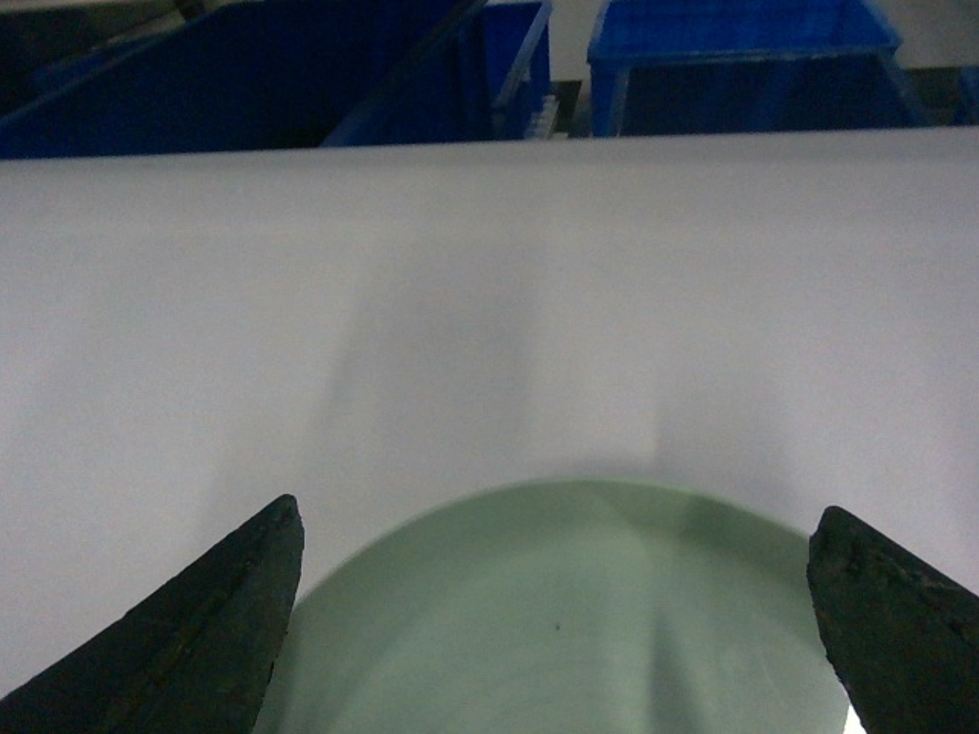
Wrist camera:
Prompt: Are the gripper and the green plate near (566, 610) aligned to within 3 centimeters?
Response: no

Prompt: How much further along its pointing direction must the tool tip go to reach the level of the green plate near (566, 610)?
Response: 3.3 centimeters

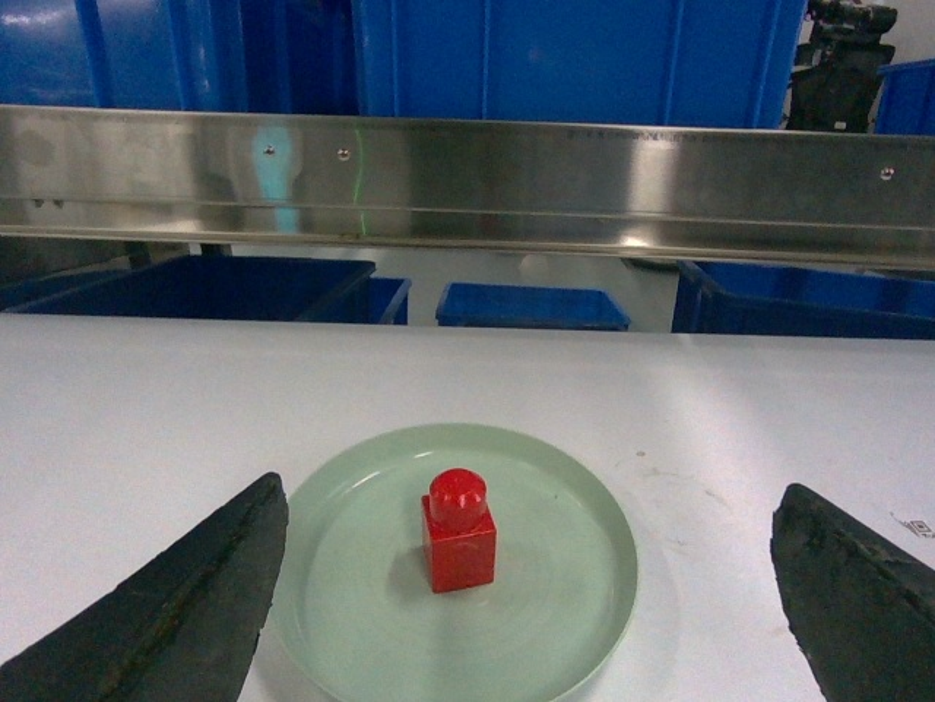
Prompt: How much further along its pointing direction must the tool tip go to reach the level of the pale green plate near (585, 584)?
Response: 12.5 centimeters

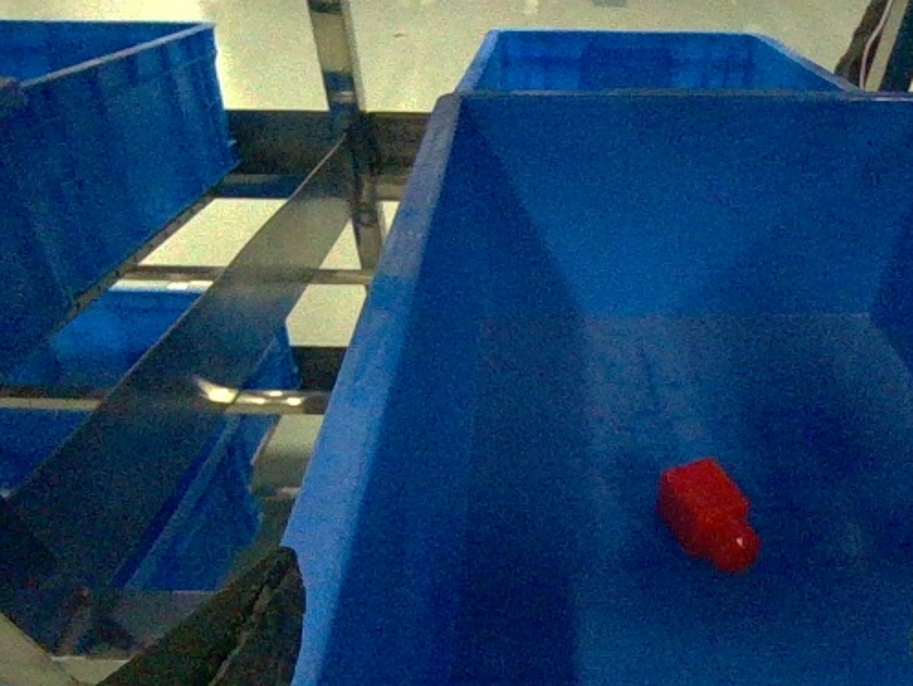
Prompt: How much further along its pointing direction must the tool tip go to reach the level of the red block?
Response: 21.6 centimeters

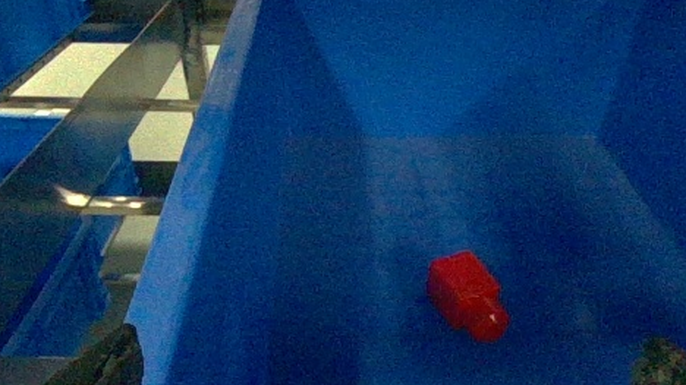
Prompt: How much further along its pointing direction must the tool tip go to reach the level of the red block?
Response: 21.9 centimeters

